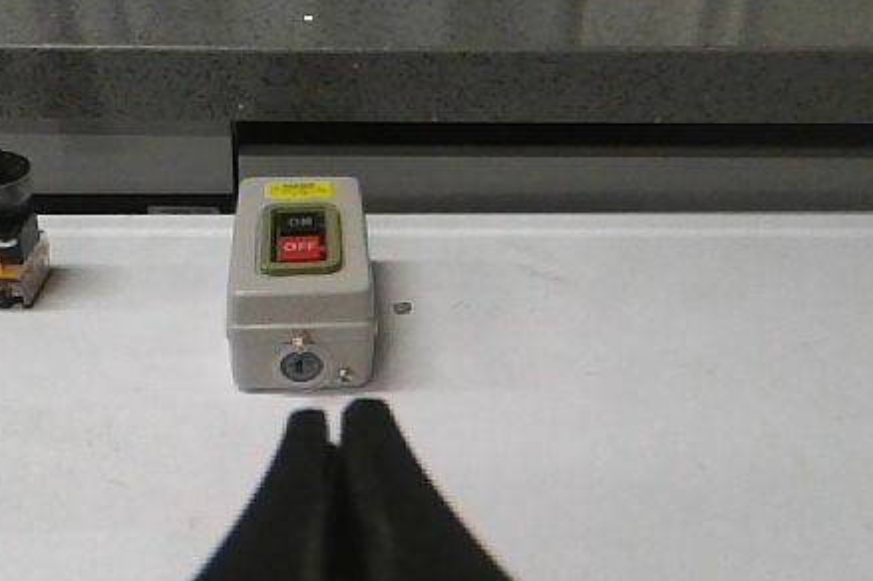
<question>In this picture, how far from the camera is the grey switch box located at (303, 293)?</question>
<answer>The depth is 37.5 centimetres.</answer>
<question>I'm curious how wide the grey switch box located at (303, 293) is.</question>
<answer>Approximately 5.6 centimetres.</answer>
